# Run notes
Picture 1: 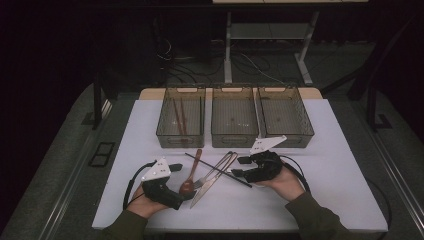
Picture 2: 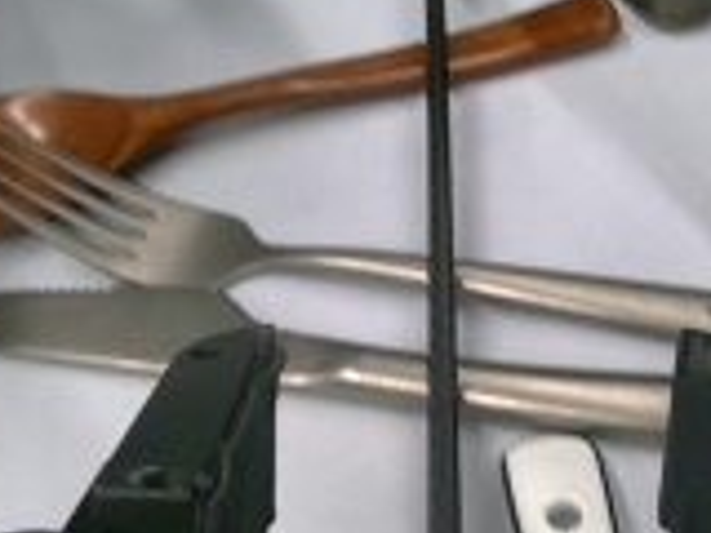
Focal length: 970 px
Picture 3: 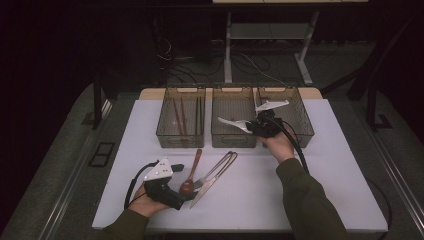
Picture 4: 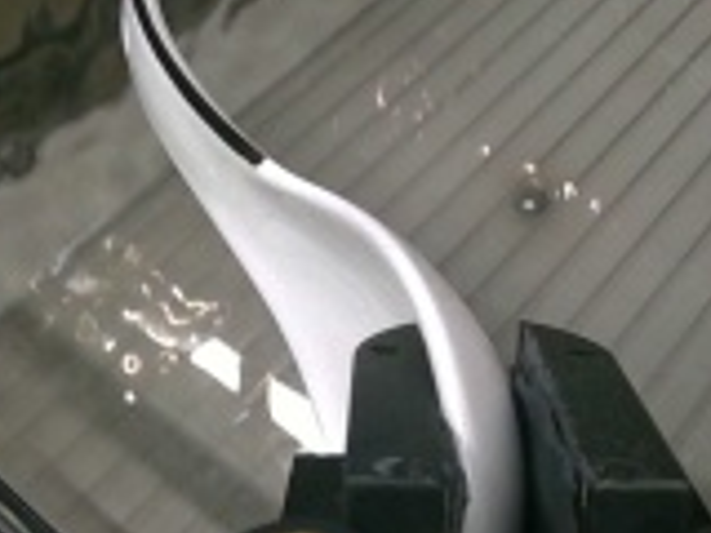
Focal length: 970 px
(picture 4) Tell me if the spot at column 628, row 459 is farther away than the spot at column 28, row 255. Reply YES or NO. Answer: NO.
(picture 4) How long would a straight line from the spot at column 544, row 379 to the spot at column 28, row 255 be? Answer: 14.8 cm or so.
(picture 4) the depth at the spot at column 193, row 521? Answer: Maybe 17.9 cm.
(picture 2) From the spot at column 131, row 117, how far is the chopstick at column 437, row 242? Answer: About 8.1 cm apart.
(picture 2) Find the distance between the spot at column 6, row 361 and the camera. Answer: I'd estimate 20.3 cm.
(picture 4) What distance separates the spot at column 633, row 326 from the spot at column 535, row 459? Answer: 12.0 cm
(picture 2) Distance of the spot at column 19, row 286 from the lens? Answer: That's 21.5 cm.
